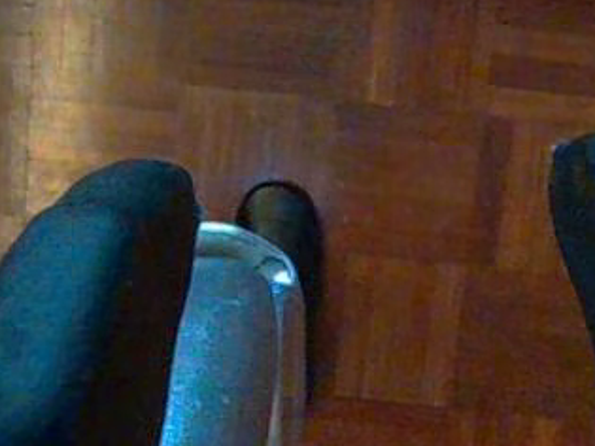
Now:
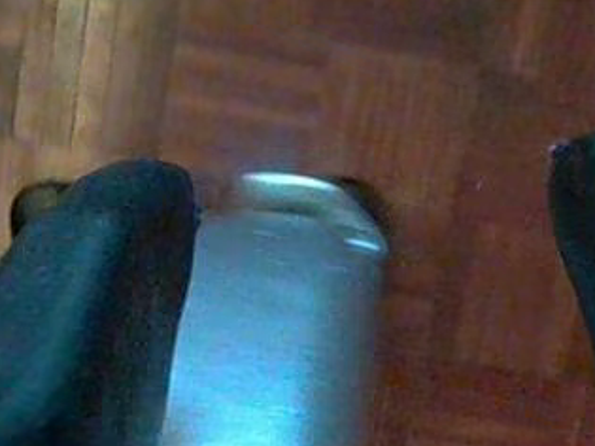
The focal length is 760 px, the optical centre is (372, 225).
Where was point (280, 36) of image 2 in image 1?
[132, 84]
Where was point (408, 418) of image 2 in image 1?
out of view
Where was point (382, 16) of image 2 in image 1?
[232, 55]
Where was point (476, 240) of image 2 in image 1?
[349, 274]
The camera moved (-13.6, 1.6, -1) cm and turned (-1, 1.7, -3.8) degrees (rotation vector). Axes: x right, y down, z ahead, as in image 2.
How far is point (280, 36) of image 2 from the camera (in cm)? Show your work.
Same point in image 1: (132, 84)
Lens distortion: small
Corrected for the turn = (132, 84) rotated by (1, -1.7, 3.8) degrees = (117, 52)
Parallax in x = 117 - 280 = -163 px
Pixels from centre = 117 - 372 = -255 px
Depth = (focal length * move right - pixels from centre * move ahead) / parallax = (760 * (-13.6) - (-255) * (-1)) / (-163) = (-10336 - 255) / (-163) = -10591 / (-163) = 65.0 cm
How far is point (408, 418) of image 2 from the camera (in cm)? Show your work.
Same point in image 1: out of view, so can't triangulate
Depth ≈ 70.2 cm
